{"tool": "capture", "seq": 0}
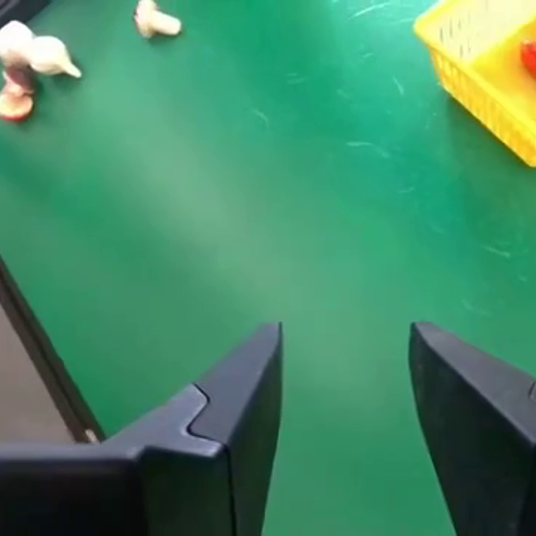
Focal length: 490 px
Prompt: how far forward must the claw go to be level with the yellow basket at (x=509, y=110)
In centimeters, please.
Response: It's 17.7 centimetres.

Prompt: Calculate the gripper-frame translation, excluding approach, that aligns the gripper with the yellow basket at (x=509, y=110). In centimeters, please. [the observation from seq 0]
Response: Shift 9.5 centimetres right and 4.4 centimetres up.

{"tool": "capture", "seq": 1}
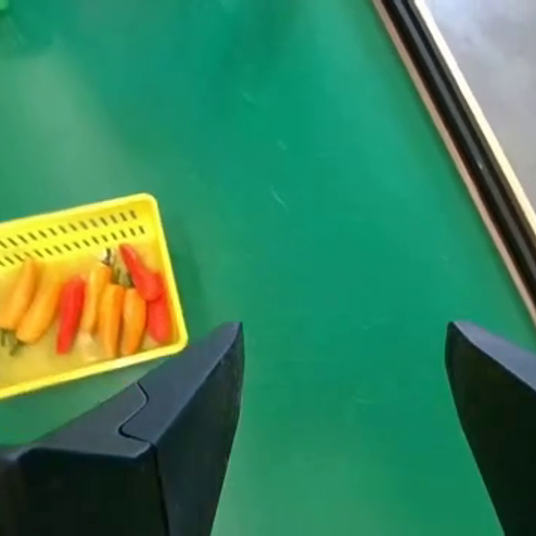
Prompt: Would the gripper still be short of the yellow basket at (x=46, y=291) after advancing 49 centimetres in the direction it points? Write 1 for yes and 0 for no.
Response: 0

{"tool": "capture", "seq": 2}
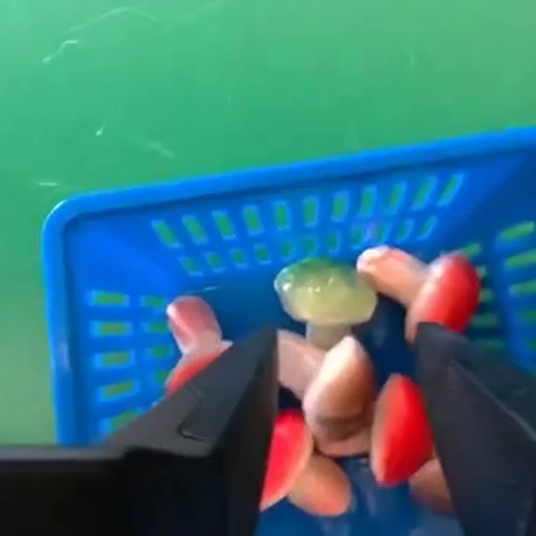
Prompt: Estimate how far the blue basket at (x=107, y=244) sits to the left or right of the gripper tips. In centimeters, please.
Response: About 5.6 centimetres left, I think.

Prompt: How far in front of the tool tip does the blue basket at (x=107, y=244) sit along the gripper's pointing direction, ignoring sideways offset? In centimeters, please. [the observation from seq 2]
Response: I'd say 0.7 centimetres.

